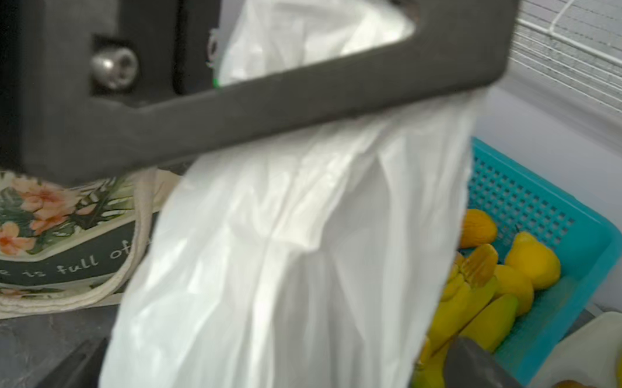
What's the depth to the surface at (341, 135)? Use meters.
0.07
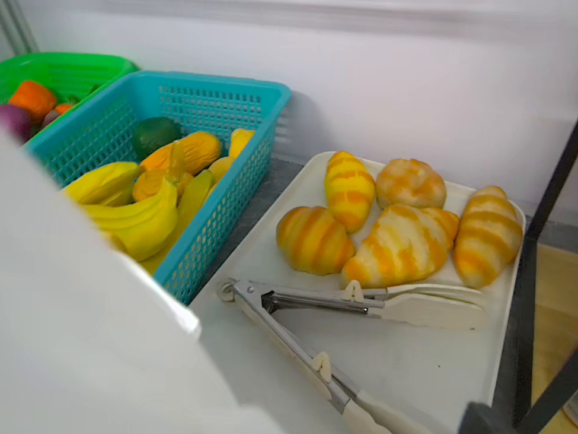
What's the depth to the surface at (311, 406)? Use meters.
0.33
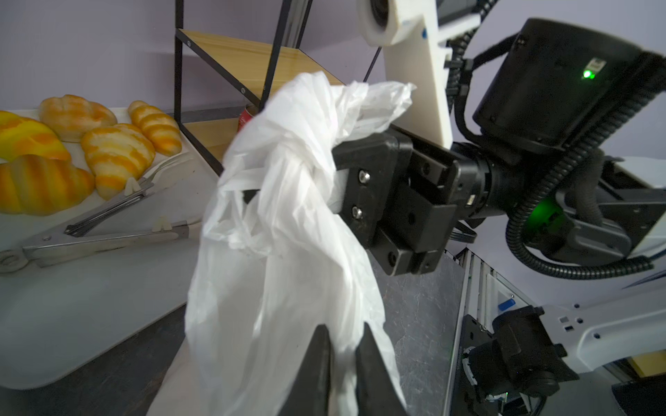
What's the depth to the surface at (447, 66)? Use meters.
0.13
